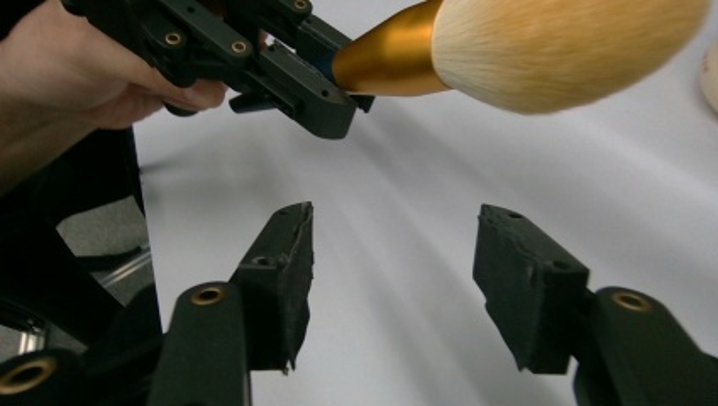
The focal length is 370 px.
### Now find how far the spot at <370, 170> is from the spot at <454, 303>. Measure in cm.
About 10.3cm.

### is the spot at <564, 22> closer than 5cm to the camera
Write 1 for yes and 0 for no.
0

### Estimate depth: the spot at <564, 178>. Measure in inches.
About 7.6in.

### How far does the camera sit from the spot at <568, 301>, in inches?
About 2.5in.

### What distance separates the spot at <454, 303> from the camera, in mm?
About 172mm.

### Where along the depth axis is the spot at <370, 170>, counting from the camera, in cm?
About 23.9cm.

